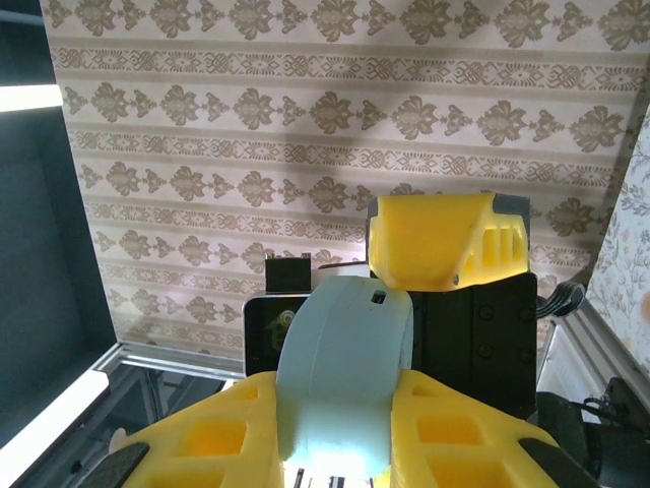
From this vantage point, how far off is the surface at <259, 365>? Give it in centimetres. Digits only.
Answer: 18
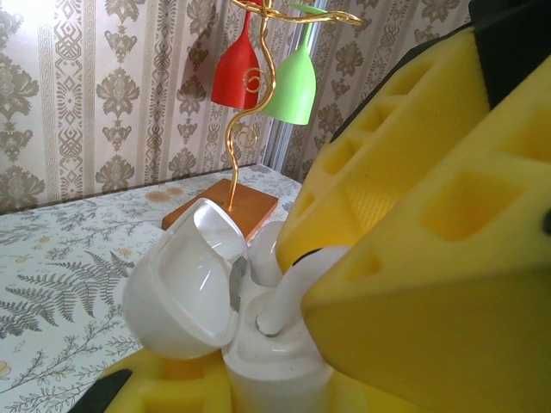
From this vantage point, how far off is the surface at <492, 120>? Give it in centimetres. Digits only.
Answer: 5
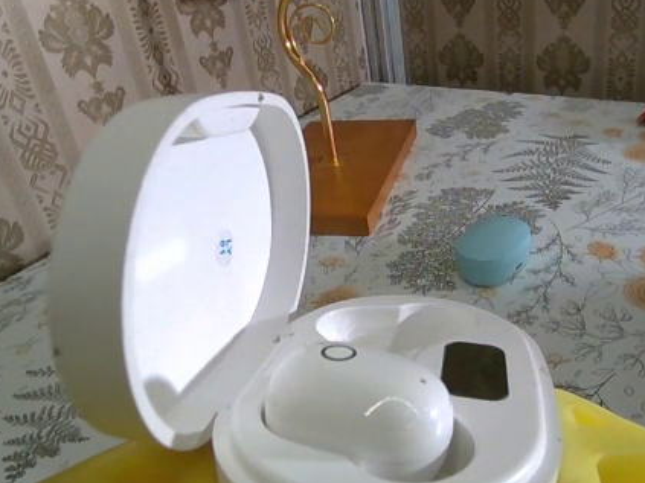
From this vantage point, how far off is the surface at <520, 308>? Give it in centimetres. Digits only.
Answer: 36
